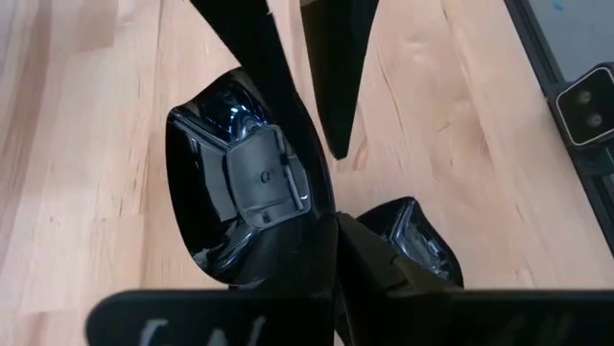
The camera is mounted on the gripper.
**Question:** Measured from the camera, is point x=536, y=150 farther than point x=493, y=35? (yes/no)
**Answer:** no

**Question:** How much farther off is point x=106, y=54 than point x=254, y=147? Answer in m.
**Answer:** 0.181

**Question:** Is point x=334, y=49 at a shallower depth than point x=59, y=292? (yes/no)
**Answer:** yes

